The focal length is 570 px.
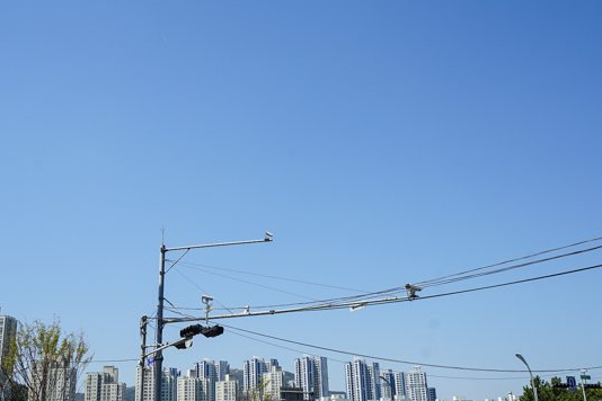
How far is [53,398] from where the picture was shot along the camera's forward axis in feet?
98.1

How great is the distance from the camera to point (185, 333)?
2117 cm

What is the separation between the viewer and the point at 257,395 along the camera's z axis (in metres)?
65.2

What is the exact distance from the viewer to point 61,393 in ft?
96.6
